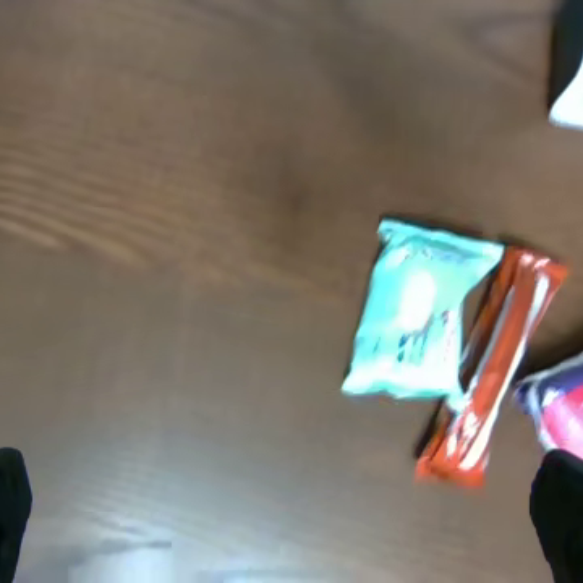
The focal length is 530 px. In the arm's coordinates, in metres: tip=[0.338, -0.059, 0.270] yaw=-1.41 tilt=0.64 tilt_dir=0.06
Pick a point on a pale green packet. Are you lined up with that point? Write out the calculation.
Pale green packet: at (434, 264)
Where the gripper would land if it went straight down: (244, 412)
Error right in the image ≈ 0.127 m
Error up in the image ≈ 0.101 m
Image right, in the arm's axes = (cos(yaw), sin(yaw)) = (cos(-1.41), sin(-1.41)) = (0.160, -0.987)
Image up, in the arm's axes = (-sin(yaw), cos(yaw)) = (0.987, 0.160)
Move = error right × image right + error up × image up = 0.127 × (0.160, -0.987) + 0.101 × (0.987, 0.160) = (0.120, -0.109) m
Target = tip + move = (0.338, -0.059) + (0.120, -0.109) = (0.458, -0.168) m
Length of the move = √(0.120² + (-0.109)²) = 0.162 m
Lined up (within 0.02 m)? 0.162 ≥ 0.02, so no
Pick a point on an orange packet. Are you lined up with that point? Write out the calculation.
Orange packet: at (528, 277)
Where the gripper would land if it went straight down: (244, 412)
Error right in the image ≈ 0.195 m
Error up in the image ≈ 0.095 m
Image right, in the arm's axes = (cos(yaw), sin(yaw)) = (cos(-1.41), sin(-1.41)) = (0.160, -0.987)
Image up, in the arm's axes = (-sin(yaw), cos(yaw)) = (0.987, 0.160)
Move = error right × image right + error up × image up = 0.195 × (0.160, -0.987) + 0.095 × (0.987, 0.160) = (0.125, -0.177) m
Target = tip + move = (0.338, -0.059) + (0.125, -0.177) = (0.463, -0.236) m
Length of the move = √(0.125² + (-0.177)²) = 0.217 m
Lined up (within 0.02 m)? 0.217 ≥ 0.02, so no
